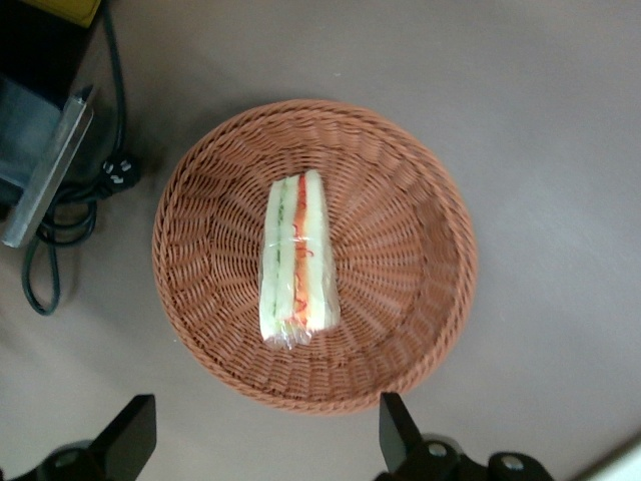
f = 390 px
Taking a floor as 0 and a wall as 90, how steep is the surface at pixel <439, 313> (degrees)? around 64°
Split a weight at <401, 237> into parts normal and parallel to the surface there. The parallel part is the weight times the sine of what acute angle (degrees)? around 9°
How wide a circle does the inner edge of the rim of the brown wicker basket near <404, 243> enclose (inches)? around 10.7 in
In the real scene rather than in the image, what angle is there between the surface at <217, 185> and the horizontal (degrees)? around 57°
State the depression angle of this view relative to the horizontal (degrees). around 75°
